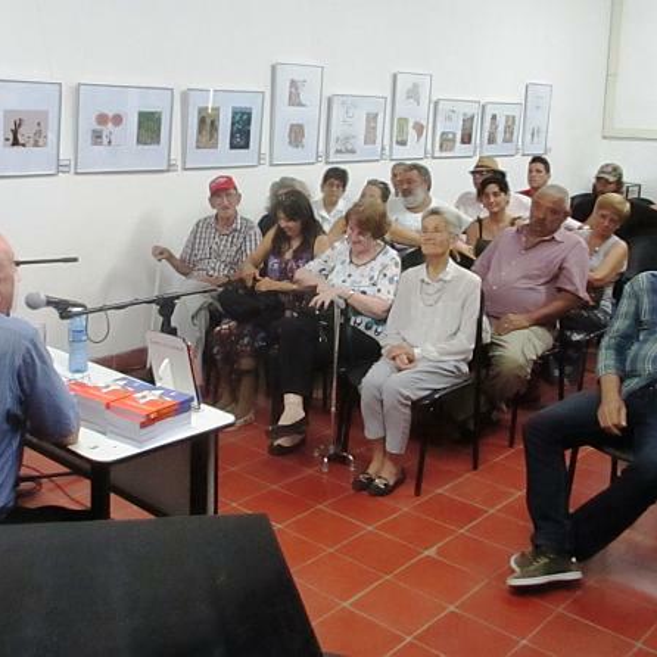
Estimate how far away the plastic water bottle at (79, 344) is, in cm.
291.4
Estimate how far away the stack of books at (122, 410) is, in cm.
249.4
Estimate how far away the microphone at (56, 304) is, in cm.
289.5
